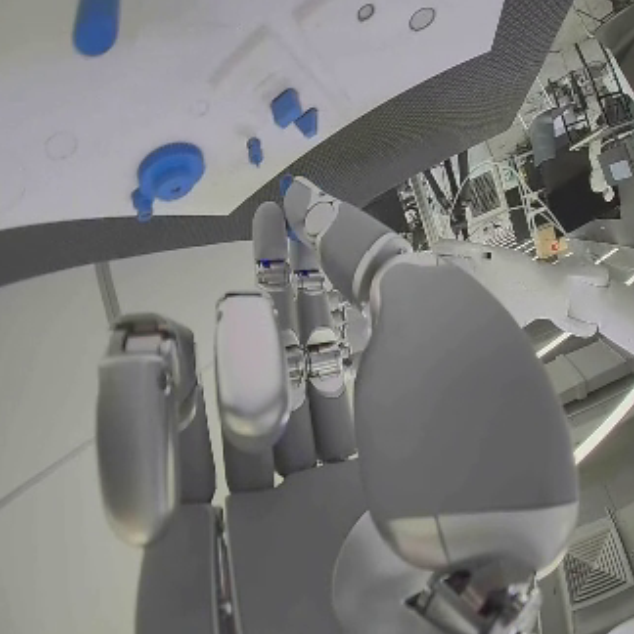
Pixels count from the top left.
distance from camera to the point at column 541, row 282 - 30.9 centimetres
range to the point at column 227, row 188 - 31.3 centimetres
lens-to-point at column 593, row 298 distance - 27.8 centimetres
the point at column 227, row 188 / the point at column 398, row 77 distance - 22.5 centimetres
